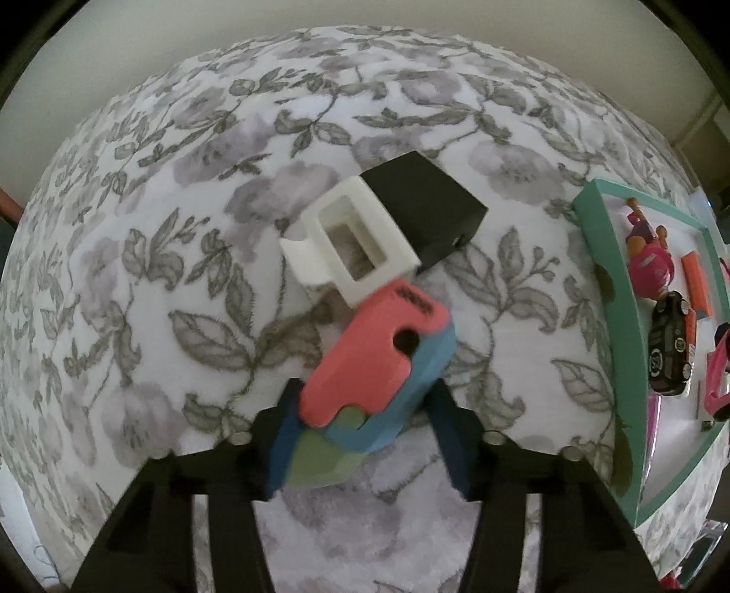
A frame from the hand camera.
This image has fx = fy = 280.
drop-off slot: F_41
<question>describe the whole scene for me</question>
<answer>A wrist camera looks down at a surface covered with a floral cloth, with black gripper fingers at the bottom. Near the middle are a black block, a white piece with a square hole and a rounded red, blue and green piece. On the right, a green-rimmed bin holds several small colourful items.</answer>
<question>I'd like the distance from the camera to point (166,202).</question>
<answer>Approximately 15 cm</answer>
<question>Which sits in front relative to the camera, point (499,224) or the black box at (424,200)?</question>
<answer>The black box at (424,200)</answer>
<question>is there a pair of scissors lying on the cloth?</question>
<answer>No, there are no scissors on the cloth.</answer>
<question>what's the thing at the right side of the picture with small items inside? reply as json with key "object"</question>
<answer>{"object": "green-rimmed bin"}</answer>
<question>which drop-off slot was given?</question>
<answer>slot F_41</answer>
